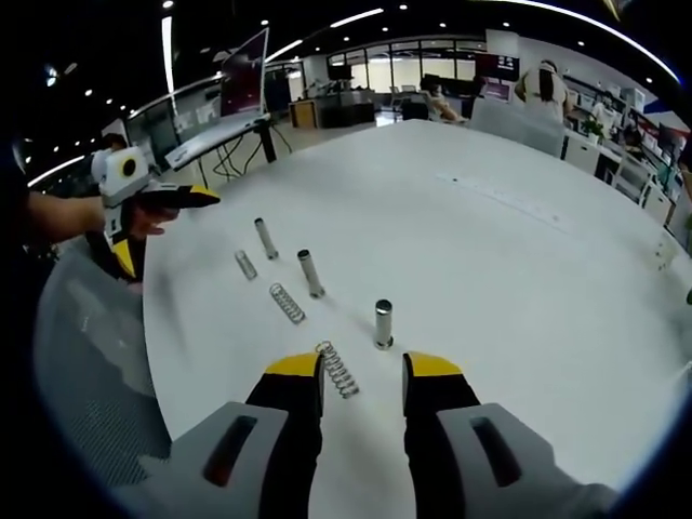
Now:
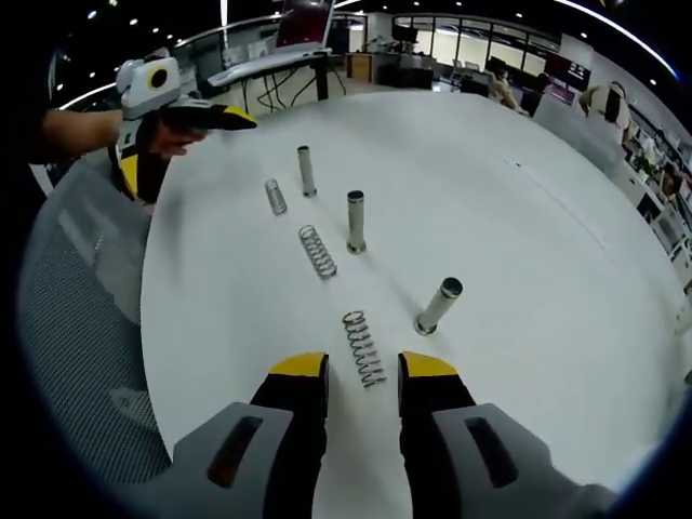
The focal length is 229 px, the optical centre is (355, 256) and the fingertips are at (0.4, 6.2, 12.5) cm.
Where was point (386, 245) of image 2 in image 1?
[341, 287]
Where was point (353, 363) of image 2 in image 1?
[330, 381]
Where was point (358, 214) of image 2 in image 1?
[310, 268]
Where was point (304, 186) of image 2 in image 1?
[267, 251]
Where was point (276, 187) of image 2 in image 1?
[244, 256]
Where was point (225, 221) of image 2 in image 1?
[209, 291]
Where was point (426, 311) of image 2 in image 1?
[376, 331]
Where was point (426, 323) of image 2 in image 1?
[382, 340]
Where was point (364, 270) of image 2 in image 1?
[327, 310]
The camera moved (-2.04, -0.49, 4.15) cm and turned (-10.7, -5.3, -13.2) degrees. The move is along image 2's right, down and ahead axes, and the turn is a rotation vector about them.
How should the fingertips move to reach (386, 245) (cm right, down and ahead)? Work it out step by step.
In image 1: (341, 287)
Lens distortion: small
Corrected for the turn = (341, 287) rotated by (10.7, 5.3, 13.2) degrees = (360, 243)
Shift in x = 360 - 386 = -26 px
Pixels from centre = 360 - 355 = 5 px
Depth = (focal length * move right - pixels from centre * move ahead) / shift = (229 * (-2.04) - 5 * 4.15) / (-26) = (-467.16 - 20.75) / (-26) = -487.91 / (-26) = 18.8 cm
Right of the camera = (x - centre x) * depth / focal length = (386 - 355) * 18.8 / 229 = 2.5 cm
Down from the camera = (y - centre y) * depth / focal length = (245 - 256) * 18.8 / 229 = -0.9 cm
From the fingertips = (right, down, depth) - fingertips = (2.5, -0.9, 18.8) - (0.4, 6.2, 12.5) = (2.1, -7.1, 6.3) cm
Would closing now pinch that exact spot? no
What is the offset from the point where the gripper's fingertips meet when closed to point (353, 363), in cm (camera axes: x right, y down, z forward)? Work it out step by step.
In image 1: (330, 381)
Lens distortion: too large to triangulate
Depth by eye: about 13.1 cm
Right of the camera: about -0.1 cm
Down from the camera: about 6.6 cm
From the fingertips = (right, down, depth) - fingertips = (-0.1, 6.6, 13.1) - (0.4, 6.2, 12.5) = (-0.5, 0.4, 0.6) cm
Would closing now pinch that exact spot? maybe
